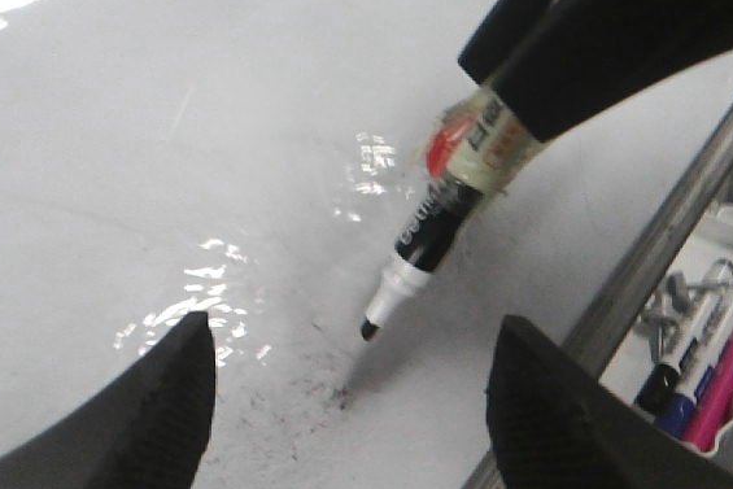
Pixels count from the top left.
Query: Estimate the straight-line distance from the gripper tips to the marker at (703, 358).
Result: about 40.7 centimetres
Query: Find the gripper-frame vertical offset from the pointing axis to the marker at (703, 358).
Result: 19.6 centimetres down
